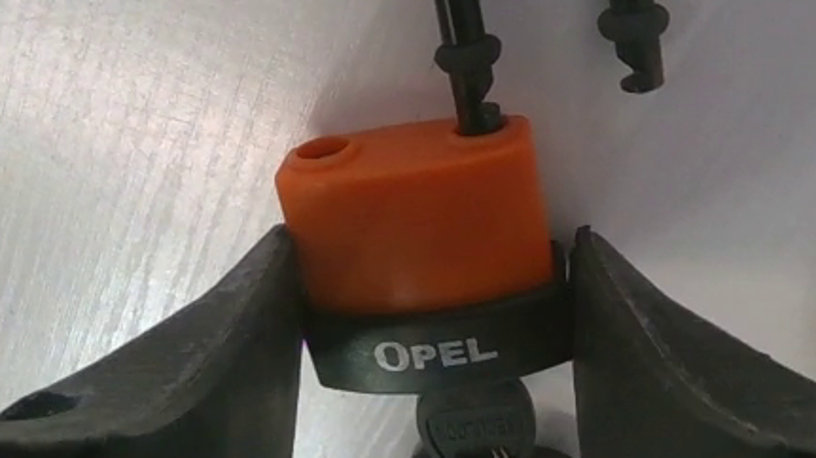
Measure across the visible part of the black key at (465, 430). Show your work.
Actual span: about 2.1 cm
Edges: (421, 438), (535, 420)
Span in the image = sqrt((535 - 421)^2 + (438 - 420)^2) = 115 px
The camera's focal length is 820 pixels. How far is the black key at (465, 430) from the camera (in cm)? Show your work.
Distance from the camera = focal length * actual span / span in the image = 820 * 2.1 / 115 = 15.0 cm
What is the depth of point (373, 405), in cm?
17.6
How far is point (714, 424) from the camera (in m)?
0.065
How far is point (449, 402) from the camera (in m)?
0.147
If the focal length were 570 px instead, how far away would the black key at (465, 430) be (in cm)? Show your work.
Distance from the camera = focal length * actual span / span in the image = 570 * 2.1 / 115 = 10.4 cm
